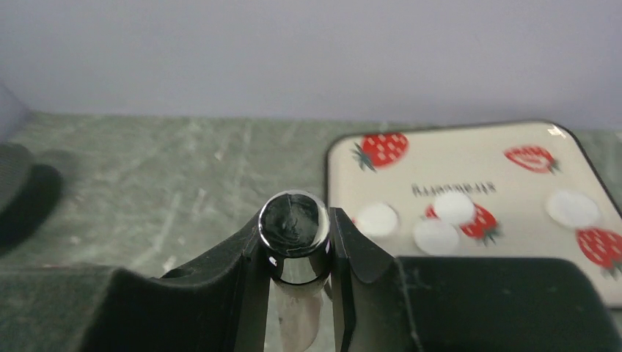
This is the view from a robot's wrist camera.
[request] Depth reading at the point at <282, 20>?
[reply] Approximately 16.9 inches.
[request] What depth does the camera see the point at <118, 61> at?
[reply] Approximately 21.6 inches.
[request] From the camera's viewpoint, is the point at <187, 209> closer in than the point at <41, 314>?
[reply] No.
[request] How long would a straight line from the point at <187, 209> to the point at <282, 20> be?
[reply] Approximately 12.2 inches.
